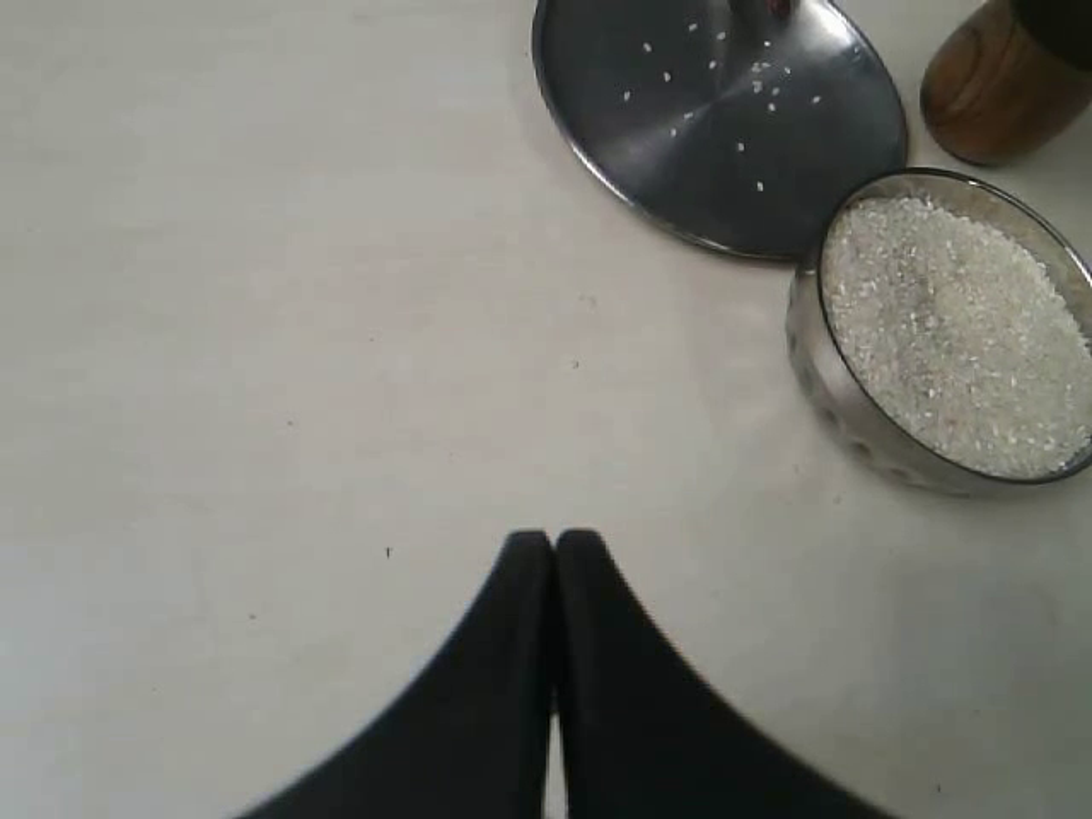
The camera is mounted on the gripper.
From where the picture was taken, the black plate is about 43.2 cm away.
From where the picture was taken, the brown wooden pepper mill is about 40.6 cm away.
